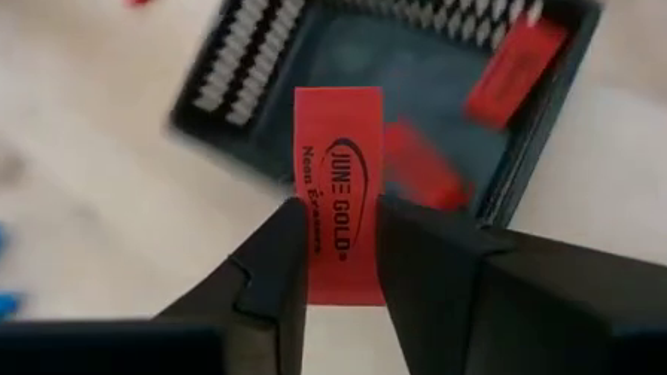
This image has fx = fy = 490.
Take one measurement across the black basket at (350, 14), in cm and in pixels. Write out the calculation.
True size ≈ 15.5 cm
Edges: (209, 37), (556, 114)
Size in the image = √((556 − 209)² + (114 − 37)²) = 355 px
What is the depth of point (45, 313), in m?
0.310
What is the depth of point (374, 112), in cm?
11.0
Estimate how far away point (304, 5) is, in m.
0.266
